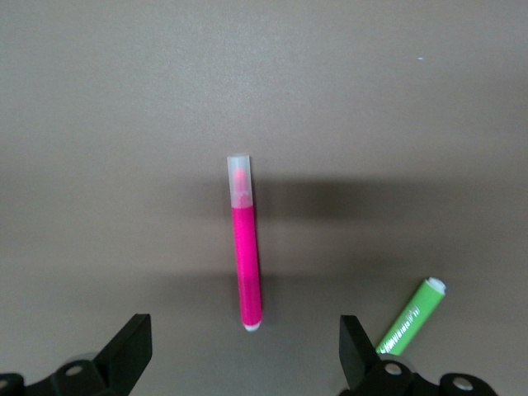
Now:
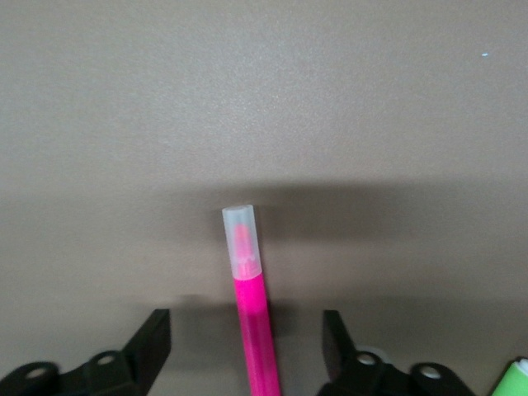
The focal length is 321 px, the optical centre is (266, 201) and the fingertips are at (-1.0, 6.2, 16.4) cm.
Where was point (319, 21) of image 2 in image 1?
[306, 24]
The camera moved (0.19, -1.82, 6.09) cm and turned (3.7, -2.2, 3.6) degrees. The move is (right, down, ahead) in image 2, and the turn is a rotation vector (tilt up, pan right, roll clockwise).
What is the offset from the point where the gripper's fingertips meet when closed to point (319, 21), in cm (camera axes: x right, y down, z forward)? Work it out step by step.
In image 1: (306, 24)
Lens distortion: small
With the camera's turn undone = (306, 24) rotated by (-3.7, 2.2, -3.6) degrees = (307, 47)
Parallax in y = 47 − 21 = 26 px
Pixels from centre = 47 − 201 = -154 px
Depth = (focal length × move down − pixels from centre × move ahead) ÷ parallax = (321 × (-1.82) − (-154) × 6.09) ÷ 26 = (-584.22 − (-937.86)) ÷ 26 = 353.64 ÷ 26 = 13.6 cm
Right of the camera = (x − centre x) × depth ÷ focal length = (319 − 266) × 13.6 ÷ 321 = 2.2 cm
Down from the camera = (y − centre y) × depth ÷ focal length = (21 − 201) × 13.6 ÷ 321 = -7.6 cm
Offset = (right, down, depth) − fingertips = (2.2, -7.6, 13.6) − (-1.0, 6.2, 16.4) = (3.2, -13.8, -2.8) cm
Would closing now pinch that exact spot? no
